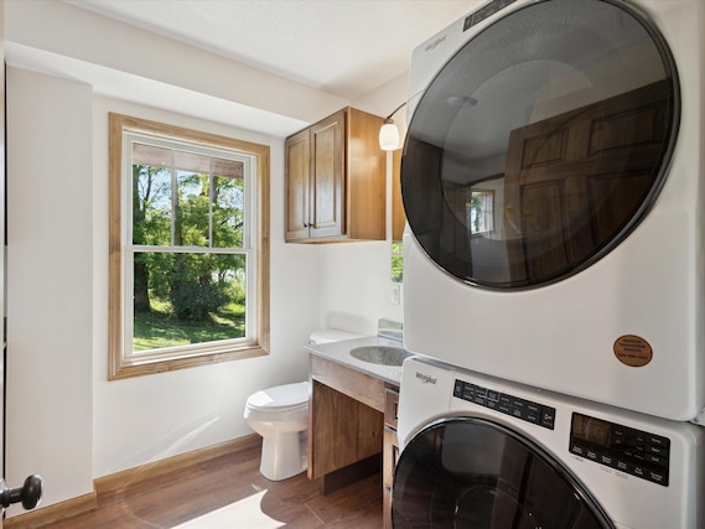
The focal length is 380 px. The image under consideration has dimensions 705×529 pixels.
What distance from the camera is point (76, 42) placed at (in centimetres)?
182

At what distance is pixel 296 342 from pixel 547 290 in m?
2.50

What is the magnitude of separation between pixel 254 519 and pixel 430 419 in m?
1.54

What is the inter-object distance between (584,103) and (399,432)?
2.87 feet

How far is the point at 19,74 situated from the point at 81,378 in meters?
1.54

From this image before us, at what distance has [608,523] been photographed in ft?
2.02

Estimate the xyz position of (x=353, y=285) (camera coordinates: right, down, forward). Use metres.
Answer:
(0.01, 0.15, 2.77)

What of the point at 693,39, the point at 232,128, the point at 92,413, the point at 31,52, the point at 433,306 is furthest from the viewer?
the point at 232,128

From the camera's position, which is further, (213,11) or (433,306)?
(213,11)

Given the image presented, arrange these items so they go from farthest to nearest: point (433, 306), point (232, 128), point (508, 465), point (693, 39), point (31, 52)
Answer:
point (232, 128)
point (31, 52)
point (433, 306)
point (508, 465)
point (693, 39)

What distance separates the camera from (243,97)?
7.59 feet

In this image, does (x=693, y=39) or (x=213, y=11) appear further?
(x=213, y=11)

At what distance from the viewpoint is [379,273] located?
2.56 m

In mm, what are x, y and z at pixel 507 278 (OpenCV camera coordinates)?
(314, 28, 764)

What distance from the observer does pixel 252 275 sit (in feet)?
9.47

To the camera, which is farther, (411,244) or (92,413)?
(92,413)

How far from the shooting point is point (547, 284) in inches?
27.8

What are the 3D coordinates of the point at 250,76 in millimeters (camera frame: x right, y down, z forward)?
(-618, -1150, 2355)

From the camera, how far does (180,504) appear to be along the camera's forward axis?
2.09 metres

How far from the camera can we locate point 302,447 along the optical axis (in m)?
2.41

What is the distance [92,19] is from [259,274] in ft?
5.53

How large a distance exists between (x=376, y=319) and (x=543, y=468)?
188 centimetres

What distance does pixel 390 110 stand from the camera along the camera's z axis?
2.50 m
